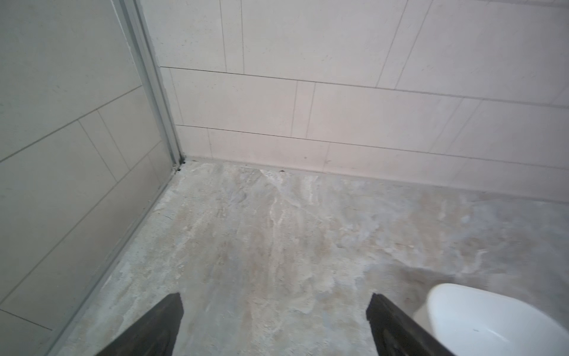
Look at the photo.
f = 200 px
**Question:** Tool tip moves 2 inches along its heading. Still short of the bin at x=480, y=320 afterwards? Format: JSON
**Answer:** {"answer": true}

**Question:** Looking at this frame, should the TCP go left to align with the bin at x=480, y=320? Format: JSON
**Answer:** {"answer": false}

